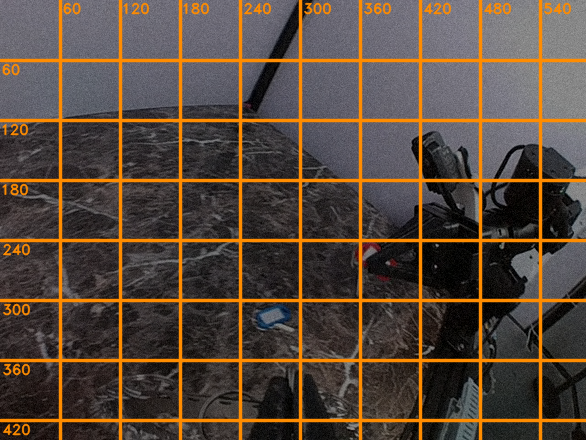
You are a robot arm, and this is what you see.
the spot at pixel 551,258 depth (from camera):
22.0 inches
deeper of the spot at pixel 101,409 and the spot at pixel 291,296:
the spot at pixel 291,296
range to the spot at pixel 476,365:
17.6 inches
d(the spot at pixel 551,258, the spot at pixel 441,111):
17.6 inches
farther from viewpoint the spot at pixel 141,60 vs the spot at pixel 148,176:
the spot at pixel 141,60
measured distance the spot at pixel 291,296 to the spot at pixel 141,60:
20.8 inches
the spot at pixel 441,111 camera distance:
24.9 inches
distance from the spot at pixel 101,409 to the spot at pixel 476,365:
22.1 inches
